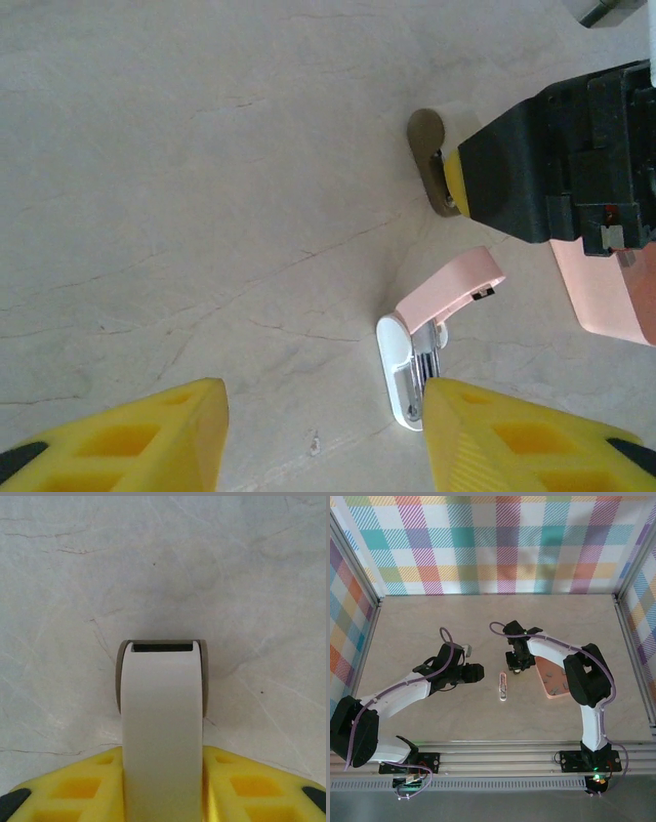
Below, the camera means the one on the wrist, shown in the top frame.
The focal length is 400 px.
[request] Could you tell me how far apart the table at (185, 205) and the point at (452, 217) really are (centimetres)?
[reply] 16.0 centimetres
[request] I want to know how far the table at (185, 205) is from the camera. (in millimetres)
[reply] 176 millimetres
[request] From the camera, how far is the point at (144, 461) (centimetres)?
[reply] 5.8 centimetres
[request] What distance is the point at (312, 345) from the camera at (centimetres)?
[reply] 19.8 centimetres
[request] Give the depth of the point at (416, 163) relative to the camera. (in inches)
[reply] 9.5 inches
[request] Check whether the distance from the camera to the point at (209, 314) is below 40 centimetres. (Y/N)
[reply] Y
